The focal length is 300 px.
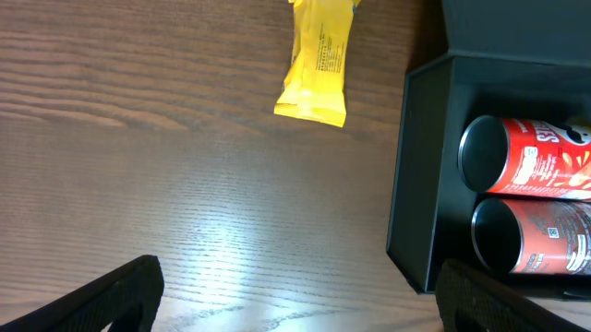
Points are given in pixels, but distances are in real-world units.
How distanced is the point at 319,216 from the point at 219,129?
5.18 inches

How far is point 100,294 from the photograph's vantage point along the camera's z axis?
6.8 centimetres

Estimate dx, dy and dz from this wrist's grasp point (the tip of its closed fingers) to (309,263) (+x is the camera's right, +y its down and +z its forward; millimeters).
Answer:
(13, 66, 215)

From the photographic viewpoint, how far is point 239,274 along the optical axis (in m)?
0.310

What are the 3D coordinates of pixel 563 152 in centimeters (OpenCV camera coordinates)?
(21.4, -1.1, 23.9)

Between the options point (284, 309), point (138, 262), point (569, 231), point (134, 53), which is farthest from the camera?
point (284, 309)

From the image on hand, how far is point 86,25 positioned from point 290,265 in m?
0.302

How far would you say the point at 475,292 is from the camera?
7.5cm

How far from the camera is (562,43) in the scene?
0.215m

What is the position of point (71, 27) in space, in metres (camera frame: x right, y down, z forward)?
(-0.210, -0.130, 0.275)

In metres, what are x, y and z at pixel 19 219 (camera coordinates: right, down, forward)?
(-0.278, 0.052, 0.297)

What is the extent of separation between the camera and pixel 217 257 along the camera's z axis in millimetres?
307

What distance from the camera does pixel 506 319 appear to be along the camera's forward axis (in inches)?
2.53

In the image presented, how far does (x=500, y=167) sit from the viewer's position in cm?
24.5

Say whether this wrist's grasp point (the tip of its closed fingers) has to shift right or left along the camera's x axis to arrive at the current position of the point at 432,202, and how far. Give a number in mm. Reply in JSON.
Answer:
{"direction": "right", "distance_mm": 101}

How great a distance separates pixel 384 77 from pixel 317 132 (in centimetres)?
8.4

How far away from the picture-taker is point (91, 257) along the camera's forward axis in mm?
304

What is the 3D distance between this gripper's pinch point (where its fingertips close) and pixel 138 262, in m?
0.046

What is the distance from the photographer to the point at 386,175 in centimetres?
30.1

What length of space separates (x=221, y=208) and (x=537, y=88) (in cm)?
33.3

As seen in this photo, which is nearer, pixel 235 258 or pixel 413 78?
pixel 413 78

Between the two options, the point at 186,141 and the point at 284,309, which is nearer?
the point at 186,141

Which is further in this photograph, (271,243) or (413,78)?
(271,243)

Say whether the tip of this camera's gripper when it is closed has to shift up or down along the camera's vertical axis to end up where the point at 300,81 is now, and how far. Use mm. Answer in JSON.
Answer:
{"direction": "up", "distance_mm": 108}

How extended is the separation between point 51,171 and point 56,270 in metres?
0.104

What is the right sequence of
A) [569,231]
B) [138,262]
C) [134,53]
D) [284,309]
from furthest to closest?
[284,309] > [134,53] > [569,231] > [138,262]

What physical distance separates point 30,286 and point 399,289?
0.384 m
